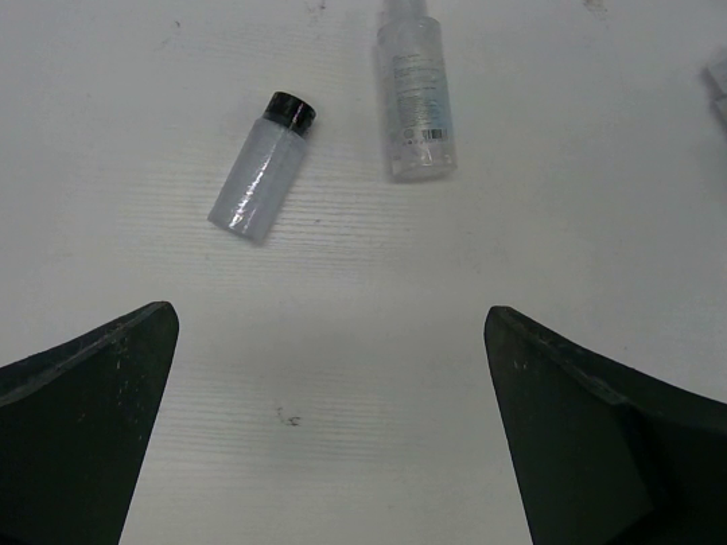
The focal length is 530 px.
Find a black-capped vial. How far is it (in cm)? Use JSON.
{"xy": [272, 152], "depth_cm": 31.3}
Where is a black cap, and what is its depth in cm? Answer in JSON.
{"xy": [288, 111], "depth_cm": 31.5}
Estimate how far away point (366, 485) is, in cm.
34.0
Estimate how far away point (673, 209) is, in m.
0.370
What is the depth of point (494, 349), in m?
0.142
